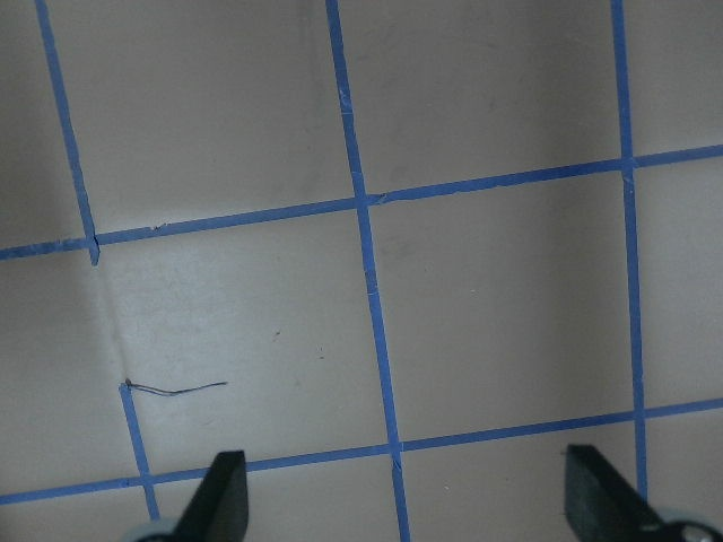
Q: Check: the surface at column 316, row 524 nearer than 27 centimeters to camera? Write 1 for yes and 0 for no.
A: 0
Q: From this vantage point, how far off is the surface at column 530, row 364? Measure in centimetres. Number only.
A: 49.7
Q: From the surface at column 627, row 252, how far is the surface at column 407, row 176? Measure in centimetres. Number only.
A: 21.3
